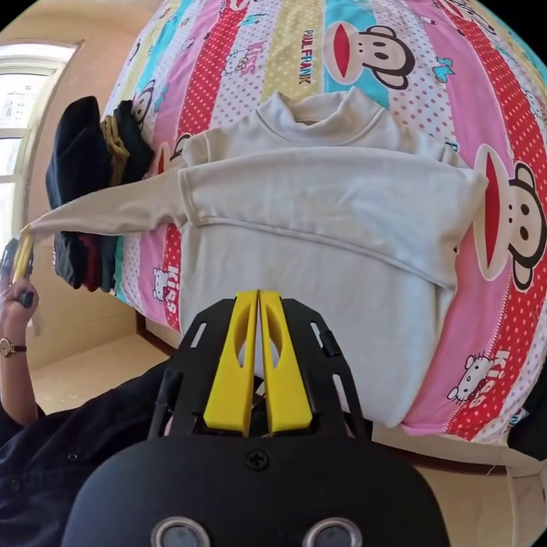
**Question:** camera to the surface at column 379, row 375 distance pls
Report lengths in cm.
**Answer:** 26.1 cm

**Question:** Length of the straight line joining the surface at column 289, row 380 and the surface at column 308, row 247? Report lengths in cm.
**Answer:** 24.6 cm

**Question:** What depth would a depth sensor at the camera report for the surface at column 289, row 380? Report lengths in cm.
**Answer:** 6.7 cm

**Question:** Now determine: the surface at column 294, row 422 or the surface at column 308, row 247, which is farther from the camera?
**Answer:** the surface at column 308, row 247

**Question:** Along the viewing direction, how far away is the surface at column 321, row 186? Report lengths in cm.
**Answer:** 27.1 cm

